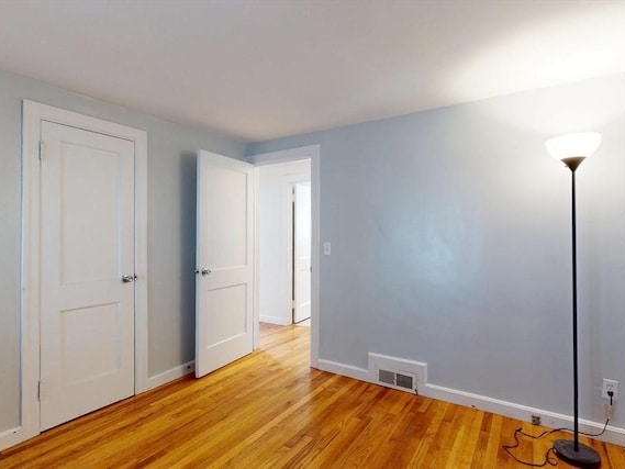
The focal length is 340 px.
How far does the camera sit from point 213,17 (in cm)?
152

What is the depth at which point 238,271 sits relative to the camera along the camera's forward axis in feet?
11.3

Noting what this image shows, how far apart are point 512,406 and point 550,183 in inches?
60.4

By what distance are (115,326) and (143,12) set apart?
213cm

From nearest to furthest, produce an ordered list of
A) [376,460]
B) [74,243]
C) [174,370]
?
1. [376,460]
2. [74,243]
3. [174,370]

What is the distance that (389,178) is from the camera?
2.84 meters

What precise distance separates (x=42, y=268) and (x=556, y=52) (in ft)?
10.8

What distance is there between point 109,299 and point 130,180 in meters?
0.92

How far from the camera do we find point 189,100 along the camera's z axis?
2.48 metres

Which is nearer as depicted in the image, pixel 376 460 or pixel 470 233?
pixel 376 460

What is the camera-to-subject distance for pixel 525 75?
207 cm

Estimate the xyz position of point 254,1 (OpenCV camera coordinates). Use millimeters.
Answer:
(-244, -979, 1414)

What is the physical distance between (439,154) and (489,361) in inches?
62.0

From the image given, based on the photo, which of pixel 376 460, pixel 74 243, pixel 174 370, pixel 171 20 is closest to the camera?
pixel 171 20

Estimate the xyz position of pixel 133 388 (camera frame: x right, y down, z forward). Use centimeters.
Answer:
(-141, 121, 266)

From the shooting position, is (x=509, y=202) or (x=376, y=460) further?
(x=509, y=202)

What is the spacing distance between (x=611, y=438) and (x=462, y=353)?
0.90 m

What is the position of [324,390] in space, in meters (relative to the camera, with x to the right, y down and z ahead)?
(0.10, 1.27, 2.74)

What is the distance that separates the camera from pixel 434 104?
255cm

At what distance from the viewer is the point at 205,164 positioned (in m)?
3.05

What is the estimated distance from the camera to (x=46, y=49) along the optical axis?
1795mm

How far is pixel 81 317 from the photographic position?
236cm
